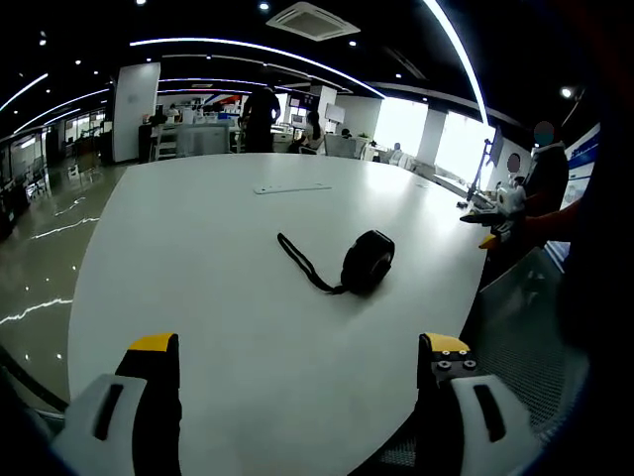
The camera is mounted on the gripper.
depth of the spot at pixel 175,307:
21.6 cm
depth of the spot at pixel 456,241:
57.3 cm
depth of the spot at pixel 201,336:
19.5 cm
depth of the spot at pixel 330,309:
27.0 cm
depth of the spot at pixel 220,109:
485.7 cm
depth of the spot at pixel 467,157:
370.1 cm
